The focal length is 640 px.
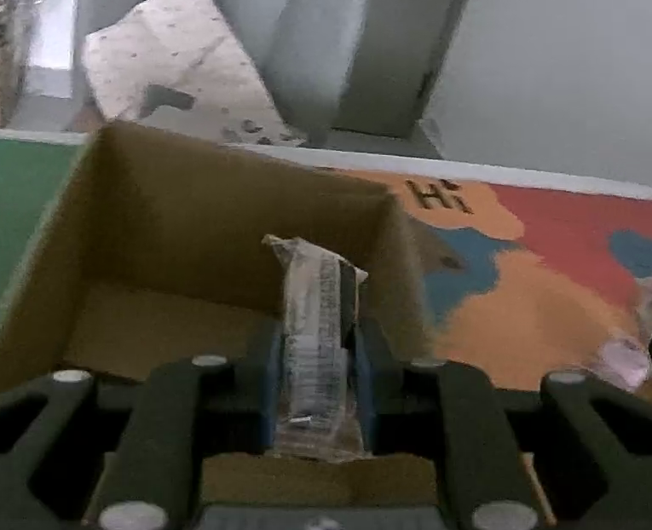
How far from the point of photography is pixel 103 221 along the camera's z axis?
31.9cm

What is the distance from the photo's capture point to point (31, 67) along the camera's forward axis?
173.5 centimetres

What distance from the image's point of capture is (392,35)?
2.019 metres

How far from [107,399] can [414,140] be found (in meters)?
2.192

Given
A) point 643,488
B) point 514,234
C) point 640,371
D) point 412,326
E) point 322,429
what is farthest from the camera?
point 514,234

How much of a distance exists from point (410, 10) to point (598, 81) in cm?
79.9

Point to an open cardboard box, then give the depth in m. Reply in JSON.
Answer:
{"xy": [123, 227], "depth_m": 0.325}

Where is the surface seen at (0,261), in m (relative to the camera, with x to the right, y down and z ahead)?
(-0.192, 0.002, 0.342)

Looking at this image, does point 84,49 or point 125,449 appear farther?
point 84,49

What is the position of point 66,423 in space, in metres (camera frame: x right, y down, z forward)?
(-0.036, 0.023, 0.083)

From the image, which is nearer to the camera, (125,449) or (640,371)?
(125,449)

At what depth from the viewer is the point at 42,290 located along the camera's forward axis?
23.3 centimetres

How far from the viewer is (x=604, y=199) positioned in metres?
0.641

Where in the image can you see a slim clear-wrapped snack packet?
(319, 338)

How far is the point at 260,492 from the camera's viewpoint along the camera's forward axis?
276 millimetres

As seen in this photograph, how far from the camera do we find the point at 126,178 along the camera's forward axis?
309 mm

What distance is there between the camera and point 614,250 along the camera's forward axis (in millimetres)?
555

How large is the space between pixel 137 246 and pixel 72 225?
6.8cm

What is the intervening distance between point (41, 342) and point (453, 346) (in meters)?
0.253
